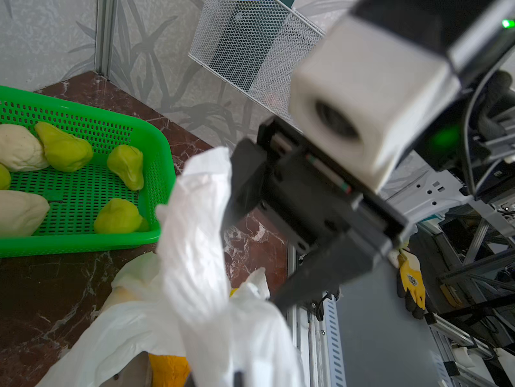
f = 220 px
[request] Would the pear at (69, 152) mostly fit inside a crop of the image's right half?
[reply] no
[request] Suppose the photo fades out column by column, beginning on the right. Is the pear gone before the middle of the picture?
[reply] no
